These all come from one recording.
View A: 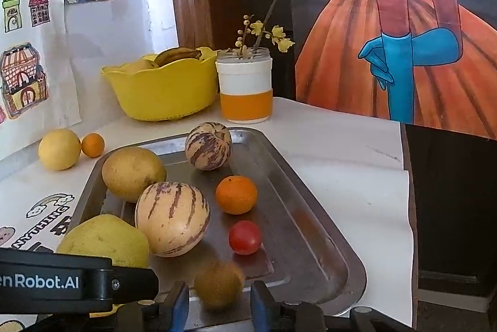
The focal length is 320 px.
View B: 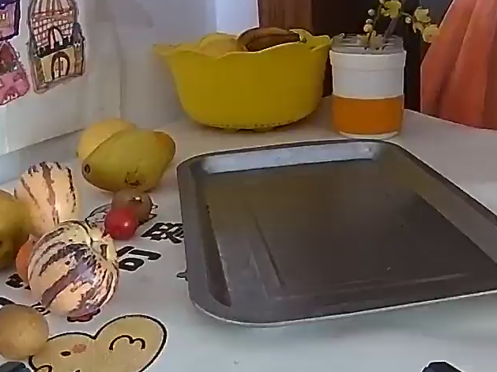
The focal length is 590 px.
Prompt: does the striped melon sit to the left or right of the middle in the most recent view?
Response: Left.

